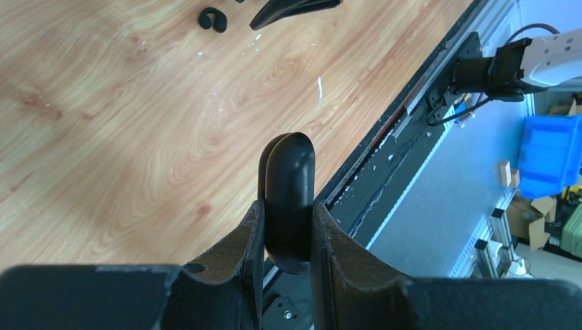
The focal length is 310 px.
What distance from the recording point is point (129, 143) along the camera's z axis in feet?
0.931

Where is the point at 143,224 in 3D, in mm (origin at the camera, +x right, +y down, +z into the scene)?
(-145, 59, 303)

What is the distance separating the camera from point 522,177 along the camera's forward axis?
874mm

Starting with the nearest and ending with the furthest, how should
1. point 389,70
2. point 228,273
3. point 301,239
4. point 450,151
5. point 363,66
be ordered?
point 228,273 → point 301,239 → point 363,66 → point 389,70 → point 450,151

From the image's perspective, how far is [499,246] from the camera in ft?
2.888

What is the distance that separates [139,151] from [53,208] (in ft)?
0.268

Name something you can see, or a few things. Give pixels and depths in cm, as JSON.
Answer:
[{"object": "black charging case", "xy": [291, 168], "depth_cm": 13.2}]

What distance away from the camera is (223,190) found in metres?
0.350

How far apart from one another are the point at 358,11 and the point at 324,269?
41.5 centimetres

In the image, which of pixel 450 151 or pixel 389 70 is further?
pixel 450 151

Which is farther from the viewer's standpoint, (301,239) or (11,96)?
(11,96)

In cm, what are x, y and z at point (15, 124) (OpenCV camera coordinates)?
(-20.9, -3.1, 23.5)

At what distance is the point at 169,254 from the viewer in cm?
32.4

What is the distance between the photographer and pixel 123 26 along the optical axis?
26.5cm

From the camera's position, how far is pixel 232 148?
0.347 metres

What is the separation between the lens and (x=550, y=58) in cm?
43.0

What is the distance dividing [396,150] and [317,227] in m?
0.449

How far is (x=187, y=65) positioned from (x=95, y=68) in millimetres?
78
